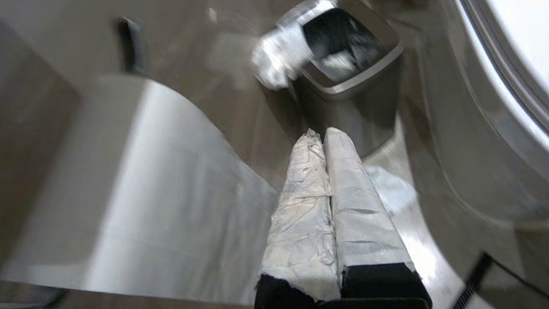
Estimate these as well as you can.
distance from camera to the spot at pixel <141, 109> (centimetres): 16.2
depth of the spot at pixel <96, 205> (centimetres): 14.5
camera proximity the spot at pixel <334, 45> vs the spot at pixel <90, 185>: spot at pixel <90, 185>
the spot at pixel <268, 169> to the spot at pixel <261, 191> straight line (centimetres): 39.9
camera depth of the spot at pixel <268, 169> (centimetres): 69.6
camera distance difference the spot at pixel <261, 191> vs the spot at pixel <82, 201> (centimetres): 15.1
